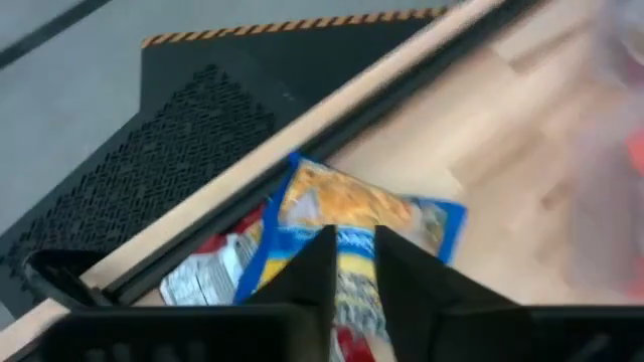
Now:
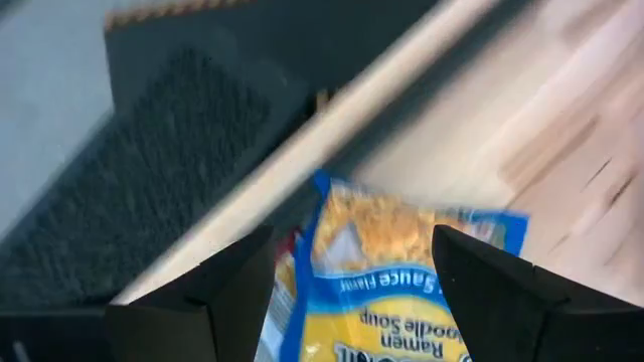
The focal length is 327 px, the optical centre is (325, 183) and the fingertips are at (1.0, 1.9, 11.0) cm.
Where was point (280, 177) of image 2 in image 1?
[264, 157]
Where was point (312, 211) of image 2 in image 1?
[284, 181]
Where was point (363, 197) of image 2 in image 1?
[326, 172]
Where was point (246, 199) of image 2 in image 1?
[236, 172]
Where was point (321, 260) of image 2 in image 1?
[285, 217]
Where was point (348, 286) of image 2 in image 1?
[304, 237]
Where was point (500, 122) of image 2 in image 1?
[454, 129]
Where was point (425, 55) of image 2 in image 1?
[396, 70]
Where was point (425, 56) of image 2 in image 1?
[396, 70]
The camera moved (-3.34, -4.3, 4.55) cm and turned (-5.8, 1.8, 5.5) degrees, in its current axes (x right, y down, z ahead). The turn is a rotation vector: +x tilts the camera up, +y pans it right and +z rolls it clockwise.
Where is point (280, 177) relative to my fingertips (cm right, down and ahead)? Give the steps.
In image 1: (264, 157)
Lens distortion: small
Without the rotation = (264, 157) rotated by (5.8, -1.8, -5.5) degrees = (249, 130)
Disparity in y = 130 − 177 = -47 px
Pixels from centre = 130 − 183 = -53 px
Depth = (focal length × move down − pixels from centre × move ahead) / disparity = (327 × (-4.3) − (-53) × 4.55) / (-47) = (-1406.1 − (-241.15)) / (-47) = -1164.95 / (-47) = 24.8 cm
Right of the camera = (x − centre x) × depth / focal length = (280 − 325) × 24.8 / 327 = -3.4 cm
Down from the camera = (y − centre y) × depth / focal length = (177 − 183) × 24.8 / 327 = -0.5 cm
From the fingertips = (right, down, depth) − fingertips = (-3.4, -0.5, 24.8) − (1.0, 1.9, 11.0) = (-4.4, -2.4, 13.8) cm
Between the fingers? no
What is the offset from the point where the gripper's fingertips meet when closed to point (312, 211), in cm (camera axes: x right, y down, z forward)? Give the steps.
In image 1: (284, 181)
Lens distortion: small
Without the rotation = (284, 181) rotated by (5.8, -1.8, -5.5) degrees = (272, 152)
Disparity in y = 152 − 211 = -59 px
Pixels from centre = 152 − 183 = -31 px
Depth = (focal length × move down − pixels from centre × move ahead) / disparity = (327 × (-4.3) − (-31) × 4.55) / (-59) = (-1406.1 − (-141.05)) / (-59) = -1265.05 / (-59) = 21.4 cm
Right of the camera = (x − centre x) × depth / focal length = (312 − 325) × 21.4 / 327 = -0.9 cm
Down from the camera = (y − centre y) × depth / focal length = (211 − 183) × 21.4 / 327 = 1.8 cm
From the fingertips = (right, down, depth) − fingertips = (-0.9, 1.8, 21.4) − (1.0, 1.9, 11.0) = (-1.9, -0.1, 10.4) cm
Between the fingers? no
